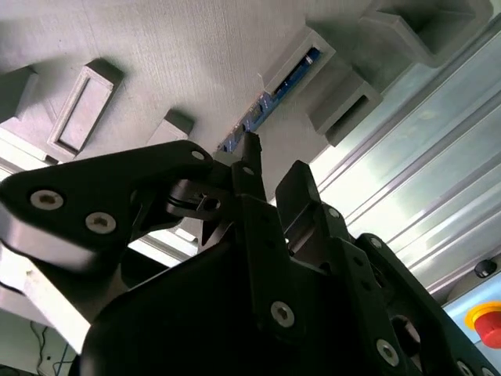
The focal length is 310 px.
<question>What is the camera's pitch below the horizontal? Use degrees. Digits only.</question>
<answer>54</answer>
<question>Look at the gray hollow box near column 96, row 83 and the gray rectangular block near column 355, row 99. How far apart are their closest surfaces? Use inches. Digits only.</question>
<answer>4</answer>
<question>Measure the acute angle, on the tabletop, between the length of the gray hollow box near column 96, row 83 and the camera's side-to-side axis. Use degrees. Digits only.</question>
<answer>50</answer>
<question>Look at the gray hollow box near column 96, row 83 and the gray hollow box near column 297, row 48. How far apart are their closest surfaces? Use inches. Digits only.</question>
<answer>3</answer>
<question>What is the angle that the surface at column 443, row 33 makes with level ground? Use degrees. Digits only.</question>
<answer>88</answer>
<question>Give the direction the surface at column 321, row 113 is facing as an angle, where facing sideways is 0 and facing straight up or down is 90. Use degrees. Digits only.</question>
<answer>0</answer>
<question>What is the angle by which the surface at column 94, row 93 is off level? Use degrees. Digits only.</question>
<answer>4</answer>
